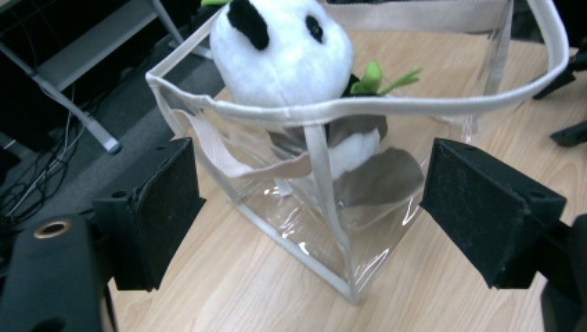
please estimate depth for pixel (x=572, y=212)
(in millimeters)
about 280mm
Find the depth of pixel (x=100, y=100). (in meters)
about 1.917m
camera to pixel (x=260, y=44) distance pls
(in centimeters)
about 20.9cm
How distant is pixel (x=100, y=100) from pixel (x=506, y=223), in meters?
about 2.296m
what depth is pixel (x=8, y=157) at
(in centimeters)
about 170.9cm
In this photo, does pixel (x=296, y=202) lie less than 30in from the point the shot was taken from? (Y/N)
Y
